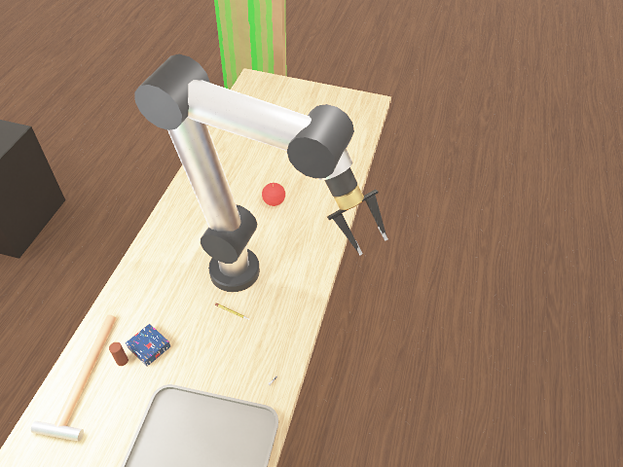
How much distance separates the camera from the cylinder near (x=118, y=353)?
Answer:
134 cm
If you measured straight from the spot at (x=157, y=343) to the spot at (x=298, y=414) with a ruler, what would you get?
Answer:
101 cm
Give me the direct distance from the box near (x=148, y=344) to the spot at (x=233, y=20).
Answer:
161 cm
I want to know how far the hammer near (x=76, y=391) is from the camera.
Answer:
132 cm
